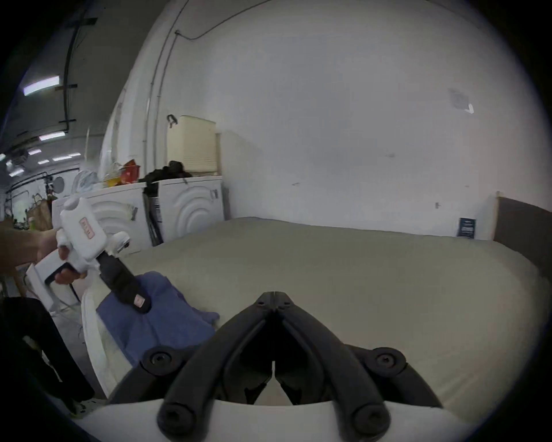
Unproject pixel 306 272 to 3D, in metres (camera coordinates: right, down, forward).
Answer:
(0.092, 0.155, 0.479)

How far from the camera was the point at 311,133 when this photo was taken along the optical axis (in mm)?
980

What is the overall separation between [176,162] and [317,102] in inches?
40.88

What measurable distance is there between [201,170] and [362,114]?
3.995 feet

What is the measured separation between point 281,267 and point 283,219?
728mm

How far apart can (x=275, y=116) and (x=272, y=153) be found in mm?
287

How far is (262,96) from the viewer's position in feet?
3.474

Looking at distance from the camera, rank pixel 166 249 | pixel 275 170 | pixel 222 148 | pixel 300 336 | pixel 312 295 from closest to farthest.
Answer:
pixel 300 336 → pixel 312 295 → pixel 166 249 → pixel 275 170 → pixel 222 148

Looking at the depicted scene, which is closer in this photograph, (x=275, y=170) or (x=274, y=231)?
(x=274, y=231)

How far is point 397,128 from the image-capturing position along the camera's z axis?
0.715 metres

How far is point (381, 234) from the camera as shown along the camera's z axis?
777 mm

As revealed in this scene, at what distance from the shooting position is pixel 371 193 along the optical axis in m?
0.896

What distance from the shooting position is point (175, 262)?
543 mm

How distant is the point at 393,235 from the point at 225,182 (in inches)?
52.68

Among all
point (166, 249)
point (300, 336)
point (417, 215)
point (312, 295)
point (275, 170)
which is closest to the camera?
point (300, 336)

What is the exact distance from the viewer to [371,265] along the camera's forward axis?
473mm

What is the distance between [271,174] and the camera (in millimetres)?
1182

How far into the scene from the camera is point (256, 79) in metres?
1.036

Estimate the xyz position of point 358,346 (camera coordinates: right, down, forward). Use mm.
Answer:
(144, 218, 207)

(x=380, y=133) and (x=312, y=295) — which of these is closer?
(x=312, y=295)

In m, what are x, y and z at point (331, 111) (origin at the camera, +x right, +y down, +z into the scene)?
(0.363, -0.726, 0.882)

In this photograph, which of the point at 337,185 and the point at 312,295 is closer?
the point at 312,295

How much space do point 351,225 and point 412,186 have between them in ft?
1.577
